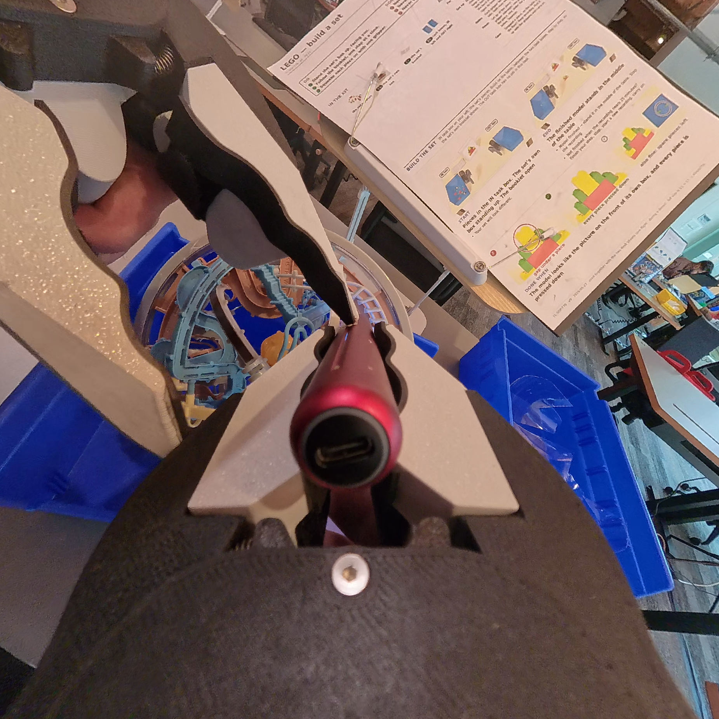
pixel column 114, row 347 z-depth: 7.1 cm
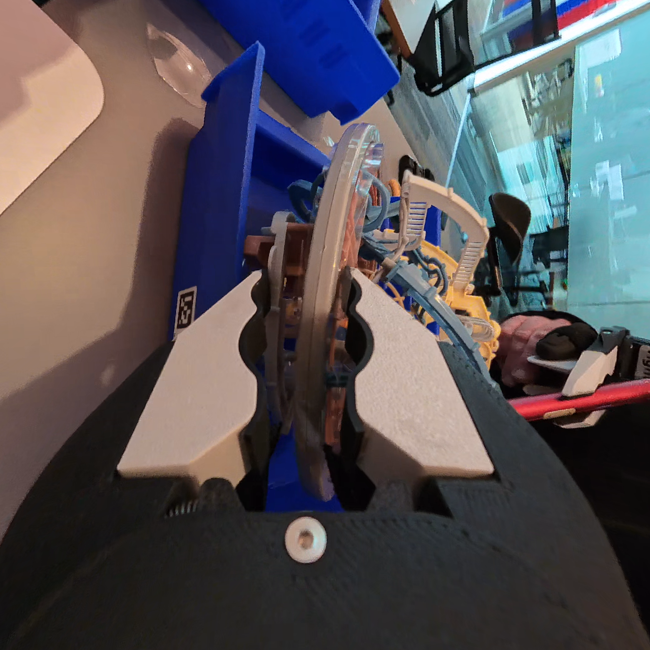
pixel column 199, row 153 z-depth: 21.0 cm
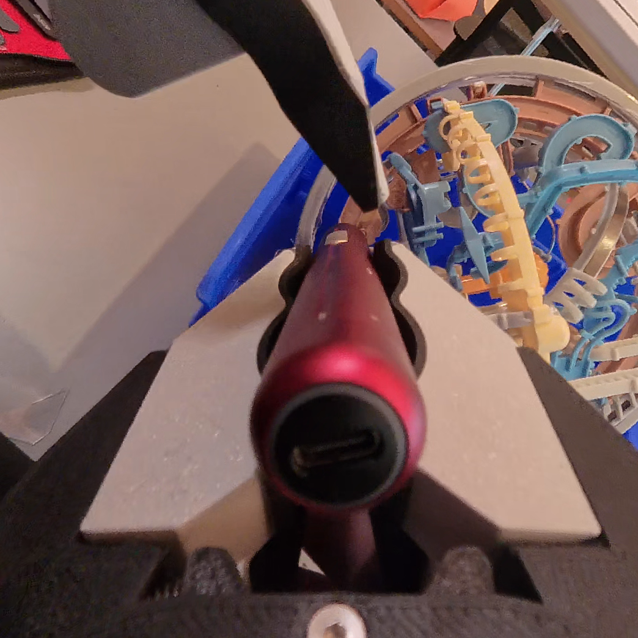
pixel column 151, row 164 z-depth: 28.3 cm
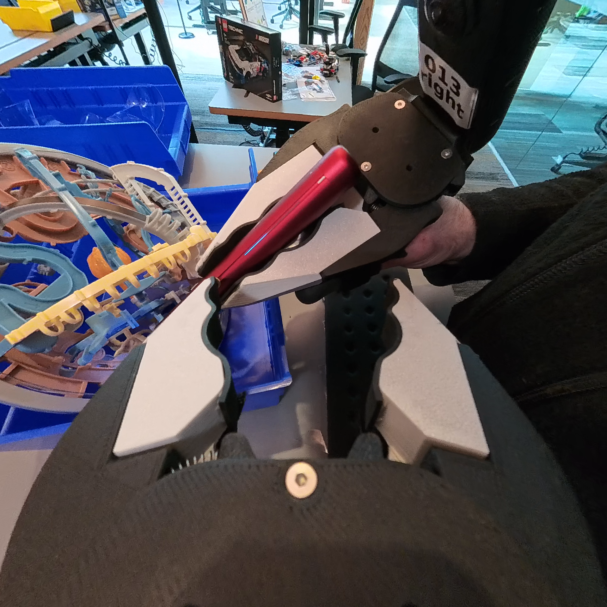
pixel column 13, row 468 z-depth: 20.9 cm
